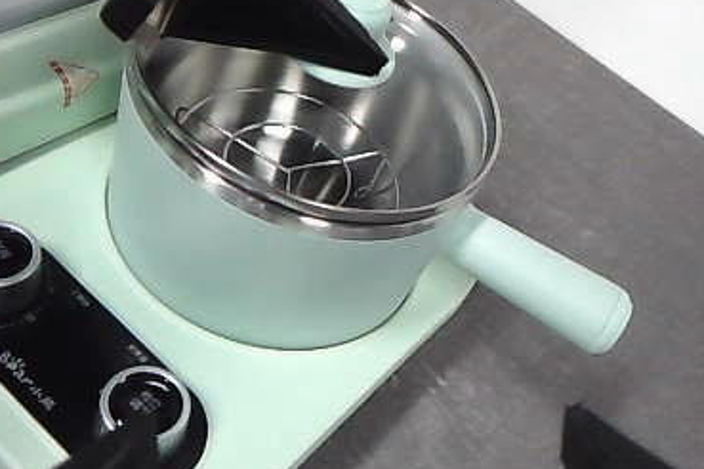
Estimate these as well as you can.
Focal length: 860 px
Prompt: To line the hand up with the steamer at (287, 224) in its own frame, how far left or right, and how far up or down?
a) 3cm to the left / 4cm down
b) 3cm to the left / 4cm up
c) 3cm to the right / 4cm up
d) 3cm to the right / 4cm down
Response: a

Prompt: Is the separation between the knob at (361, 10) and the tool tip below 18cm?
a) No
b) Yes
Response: a

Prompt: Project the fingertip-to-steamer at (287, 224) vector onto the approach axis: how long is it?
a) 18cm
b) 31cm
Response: a

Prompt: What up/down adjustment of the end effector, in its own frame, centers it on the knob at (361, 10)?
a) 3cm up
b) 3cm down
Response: a

